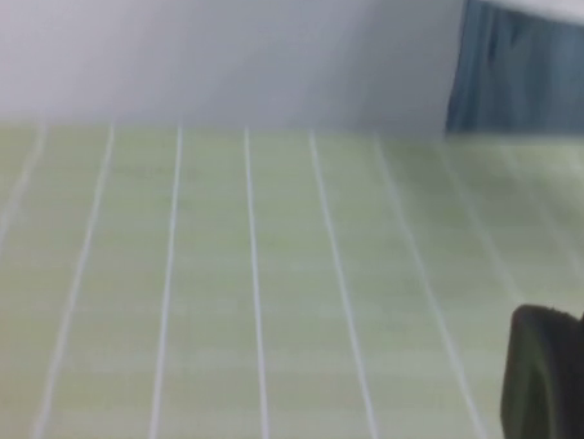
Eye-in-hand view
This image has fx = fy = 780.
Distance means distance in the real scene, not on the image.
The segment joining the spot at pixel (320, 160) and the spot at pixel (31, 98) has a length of 277 mm.
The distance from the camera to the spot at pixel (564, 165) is 514 mm.
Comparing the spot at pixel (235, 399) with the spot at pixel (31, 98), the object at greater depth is the spot at pixel (31, 98).
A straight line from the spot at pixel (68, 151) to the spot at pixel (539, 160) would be 329 mm long.
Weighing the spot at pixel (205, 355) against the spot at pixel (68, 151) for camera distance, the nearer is the spot at pixel (205, 355).
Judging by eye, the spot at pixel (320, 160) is 539 mm from the camera.
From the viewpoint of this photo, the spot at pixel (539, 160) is 520 mm away.
